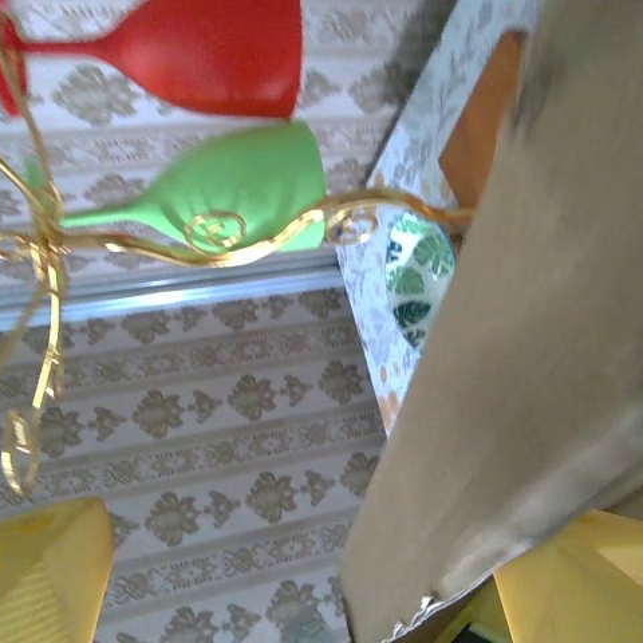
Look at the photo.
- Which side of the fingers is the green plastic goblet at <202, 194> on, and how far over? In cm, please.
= left 5.2
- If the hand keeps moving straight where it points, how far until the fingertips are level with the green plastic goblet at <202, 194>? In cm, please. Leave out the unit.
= 24.0
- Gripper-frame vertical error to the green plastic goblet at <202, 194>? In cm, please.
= up 0.9
